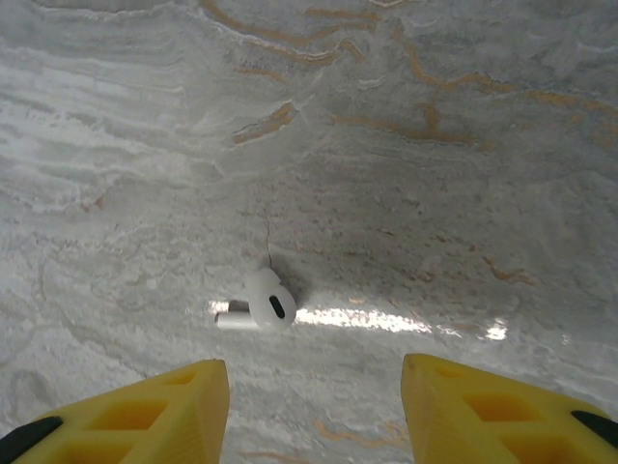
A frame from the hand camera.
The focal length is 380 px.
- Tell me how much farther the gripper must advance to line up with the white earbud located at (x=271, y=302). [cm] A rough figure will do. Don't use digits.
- three centimetres
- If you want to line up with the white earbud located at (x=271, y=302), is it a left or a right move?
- left
